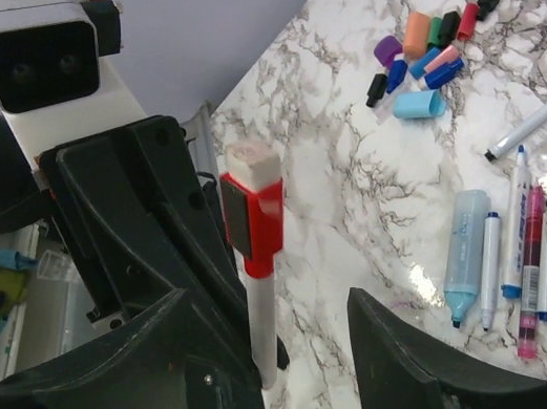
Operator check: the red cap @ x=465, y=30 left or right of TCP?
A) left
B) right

B)

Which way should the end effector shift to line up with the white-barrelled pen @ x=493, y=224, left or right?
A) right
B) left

A)

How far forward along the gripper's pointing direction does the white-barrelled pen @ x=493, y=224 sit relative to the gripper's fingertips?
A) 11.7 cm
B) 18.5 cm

A)

